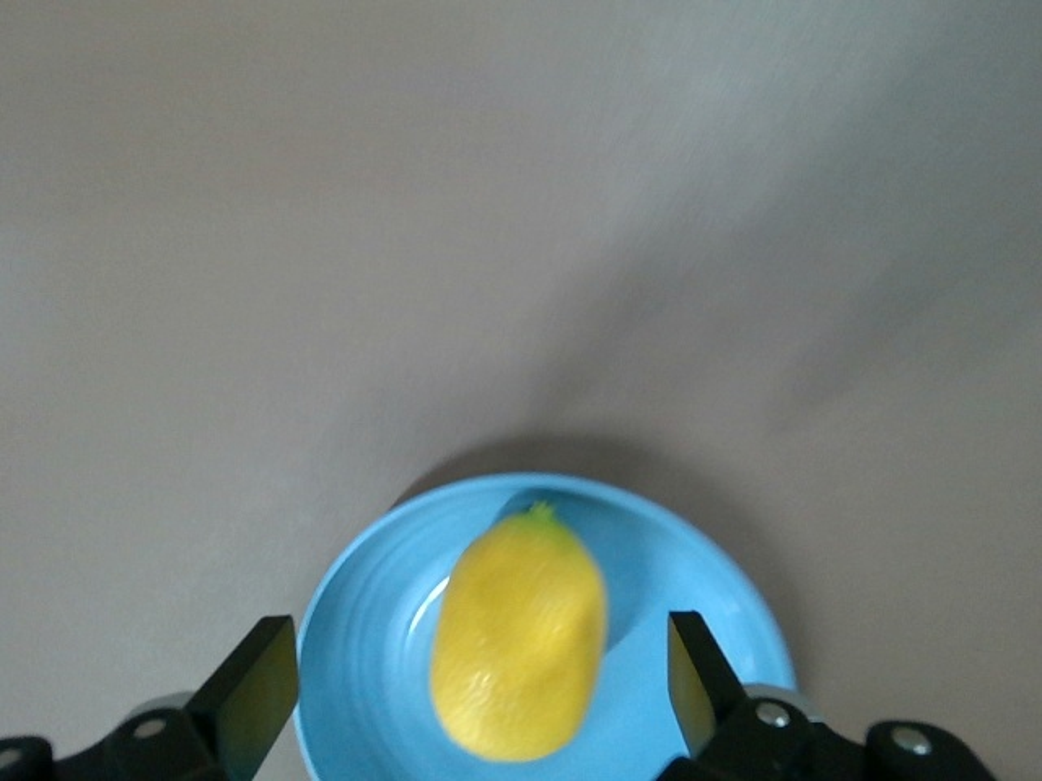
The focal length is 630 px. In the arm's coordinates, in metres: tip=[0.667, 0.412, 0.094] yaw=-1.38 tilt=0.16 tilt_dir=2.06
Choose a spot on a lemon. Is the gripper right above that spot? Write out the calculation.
Lemon: pixel (523, 625)
Where the gripper would land: (518, 533)
Gap right in the image ~ 0.003 m
Gap up in the image ~ -0.026 m
Image right, in the arm's axes = (cos(yaw), sin(yaw)) = (cos(-1.38), sin(-1.38)) = (0.190, -0.982)
Image up, in the arm's axes = (-sin(yaw), cos(yaw)) = (0.982, 0.190)
Move = gap right * image right + gap up * image up = 0.003 * (0.190, -0.982) + (-0.026) * (0.982, 0.190) = (-0.025, -0.008) m
Goal = tip + move = (0.667, 0.412) + (-0.025, -0.008) = (0.642, 0.404) m
Length of the move = sqrt((-0.025)**2 + (-0.008)**2) = 0.026 m
Lined up (within 0.02 m)? 0.026 >= 0.02, so no
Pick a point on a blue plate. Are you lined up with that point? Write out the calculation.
Blue plate: pixel (367, 723)
Where the gripper would land: (518, 533)
Gap right in the image ~ -0.068 m
Gap up in the image ~ -0.092 m
Image right, in the arm's axes = (cos(yaw), sin(yaw)) = (cos(-1.38), sin(-1.38)) = (0.190, -0.982)
Image up, in the arm's axes = (-sin(yaw), cos(yaw)) = (0.982, 0.190)
Move = gap right * image right + gap up * image up = -0.068 * (0.190, -0.982) + (-0.092) * (0.982, 0.190) = (-0.103, 0.049) m
Goal = tip + move = (0.667, 0.412) + (-0.103, 0.049) = (0.564, 0.461) m
Length of the move = sqrt((-0.103)**2 + 0.049**2) = 0.114 m
Lined up (within 0.02 m)? 0.114 >= 0.02, so no
